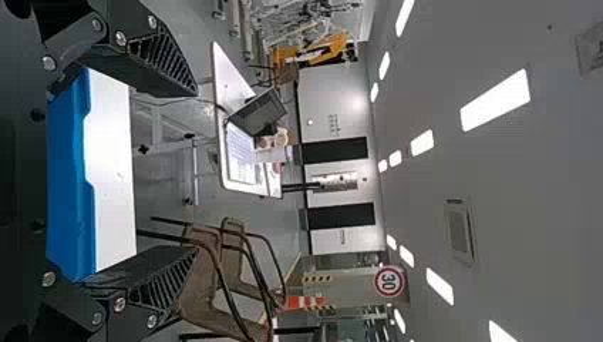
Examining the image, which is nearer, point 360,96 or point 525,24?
point 525,24

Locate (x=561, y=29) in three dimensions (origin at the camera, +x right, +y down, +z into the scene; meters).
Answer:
(1.768, -0.974, 2.131)

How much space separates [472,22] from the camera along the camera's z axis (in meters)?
3.31

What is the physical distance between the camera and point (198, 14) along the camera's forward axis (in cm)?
293.7

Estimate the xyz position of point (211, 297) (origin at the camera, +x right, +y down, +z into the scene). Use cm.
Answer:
(-49.6, 66.5, 160.5)

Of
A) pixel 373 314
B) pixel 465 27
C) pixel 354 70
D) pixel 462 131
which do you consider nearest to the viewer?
pixel 465 27

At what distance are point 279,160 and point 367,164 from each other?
22.118 ft

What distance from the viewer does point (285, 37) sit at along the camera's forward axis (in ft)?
17.86

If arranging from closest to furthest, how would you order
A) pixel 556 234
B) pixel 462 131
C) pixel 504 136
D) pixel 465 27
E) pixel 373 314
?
1. pixel 556 234
2. pixel 504 136
3. pixel 465 27
4. pixel 462 131
5. pixel 373 314

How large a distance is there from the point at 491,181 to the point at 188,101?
3113 millimetres

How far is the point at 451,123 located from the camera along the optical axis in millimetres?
4131

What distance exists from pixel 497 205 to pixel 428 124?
6.955 ft

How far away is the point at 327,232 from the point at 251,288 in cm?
681.8

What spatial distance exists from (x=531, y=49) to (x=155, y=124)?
2.79 meters

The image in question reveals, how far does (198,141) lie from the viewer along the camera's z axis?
4.208ft

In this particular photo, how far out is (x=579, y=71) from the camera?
199.9cm

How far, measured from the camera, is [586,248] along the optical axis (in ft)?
6.85

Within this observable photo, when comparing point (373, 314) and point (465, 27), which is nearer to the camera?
point (465, 27)

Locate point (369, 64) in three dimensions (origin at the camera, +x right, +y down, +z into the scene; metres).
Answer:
(1.565, -2.614, 7.706)

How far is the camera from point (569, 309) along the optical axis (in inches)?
90.68

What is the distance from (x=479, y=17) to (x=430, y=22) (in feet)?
4.78

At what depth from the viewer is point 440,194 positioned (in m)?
4.78
